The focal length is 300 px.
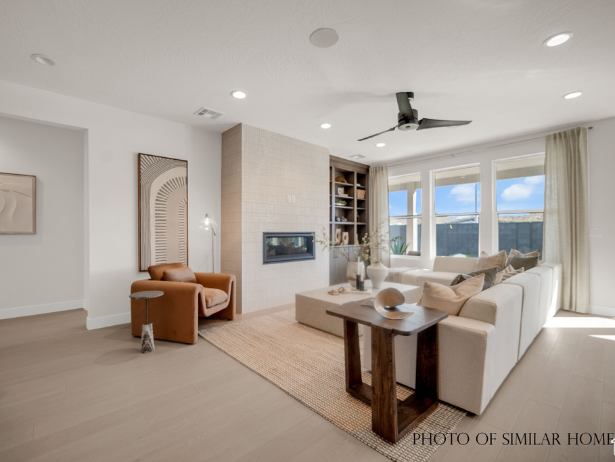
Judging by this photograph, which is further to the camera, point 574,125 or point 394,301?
point 574,125

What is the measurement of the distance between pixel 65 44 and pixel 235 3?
1534 mm

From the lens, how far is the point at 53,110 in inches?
126

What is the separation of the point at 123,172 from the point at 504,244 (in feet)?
20.0

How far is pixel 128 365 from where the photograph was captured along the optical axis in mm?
2551

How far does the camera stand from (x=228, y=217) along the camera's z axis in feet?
14.8

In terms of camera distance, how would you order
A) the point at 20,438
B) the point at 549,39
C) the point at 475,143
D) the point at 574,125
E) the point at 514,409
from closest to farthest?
the point at 20,438
the point at 514,409
the point at 549,39
the point at 574,125
the point at 475,143

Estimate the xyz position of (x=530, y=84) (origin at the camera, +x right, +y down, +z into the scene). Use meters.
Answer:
(2.32, -1.53, 3.20)

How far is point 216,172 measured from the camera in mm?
4635

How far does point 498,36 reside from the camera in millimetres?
2381

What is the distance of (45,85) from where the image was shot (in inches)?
119

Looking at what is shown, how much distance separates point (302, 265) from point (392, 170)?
321cm

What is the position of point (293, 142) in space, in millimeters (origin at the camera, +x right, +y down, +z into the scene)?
(-254, -1475, 4927)

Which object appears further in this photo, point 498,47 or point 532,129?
point 532,129

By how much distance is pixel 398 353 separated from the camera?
2228mm

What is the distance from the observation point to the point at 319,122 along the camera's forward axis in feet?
13.8

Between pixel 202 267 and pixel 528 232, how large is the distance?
17.5 ft

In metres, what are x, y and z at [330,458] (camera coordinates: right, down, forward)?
(0.12, 1.19, 1.55)

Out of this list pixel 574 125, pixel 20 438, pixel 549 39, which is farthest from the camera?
pixel 574 125

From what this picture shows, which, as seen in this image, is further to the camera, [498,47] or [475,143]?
[475,143]

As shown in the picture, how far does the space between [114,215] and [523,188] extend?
628cm

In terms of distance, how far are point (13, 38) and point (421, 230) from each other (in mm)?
6397

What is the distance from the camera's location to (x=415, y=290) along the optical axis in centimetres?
400
